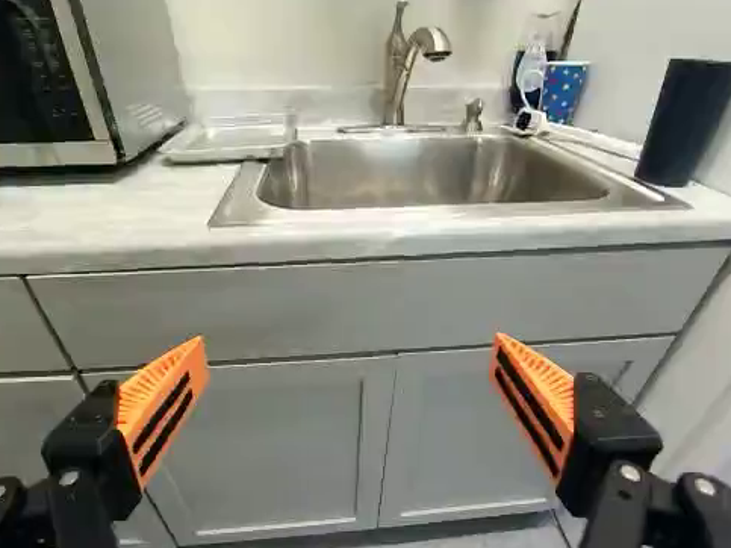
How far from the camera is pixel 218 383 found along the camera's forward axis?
52.2cm

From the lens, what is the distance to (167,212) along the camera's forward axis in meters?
0.455

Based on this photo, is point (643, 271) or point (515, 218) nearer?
point (515, 218)

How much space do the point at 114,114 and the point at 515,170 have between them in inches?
30.23

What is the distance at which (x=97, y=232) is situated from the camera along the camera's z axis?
0.408 metres

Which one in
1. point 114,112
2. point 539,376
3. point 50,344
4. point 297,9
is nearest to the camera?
point 539,376

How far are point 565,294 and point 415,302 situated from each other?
21.2 centimetres

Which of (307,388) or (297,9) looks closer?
(307,388)

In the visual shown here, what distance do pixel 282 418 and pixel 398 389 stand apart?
193 millimetres

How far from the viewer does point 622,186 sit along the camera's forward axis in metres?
0.553

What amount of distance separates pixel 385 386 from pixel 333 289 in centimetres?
20.6

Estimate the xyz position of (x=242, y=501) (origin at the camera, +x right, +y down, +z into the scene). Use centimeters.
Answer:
(-24.4, 45.3, 71.8)

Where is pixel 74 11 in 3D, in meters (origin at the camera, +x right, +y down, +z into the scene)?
(-0.366, -0.331, 0.417)

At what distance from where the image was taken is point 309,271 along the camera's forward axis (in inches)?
17.20

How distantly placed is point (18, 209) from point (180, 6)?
22.76 inches

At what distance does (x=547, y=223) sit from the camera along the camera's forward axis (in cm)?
45.6

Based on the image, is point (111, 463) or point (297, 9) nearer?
point (111, 463)

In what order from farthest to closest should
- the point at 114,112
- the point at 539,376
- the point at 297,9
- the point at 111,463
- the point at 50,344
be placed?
the point at 297,9 > the point at 114,112 > the point at 50,344 > the point at 539,376 > the point at 111,463

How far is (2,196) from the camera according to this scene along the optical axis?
1.591 feet

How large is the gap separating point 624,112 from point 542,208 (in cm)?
40.9

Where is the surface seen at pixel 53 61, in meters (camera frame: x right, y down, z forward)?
(-0.411, -0.280, 0.438)

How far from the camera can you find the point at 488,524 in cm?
92.9

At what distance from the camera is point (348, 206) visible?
2.847 feet
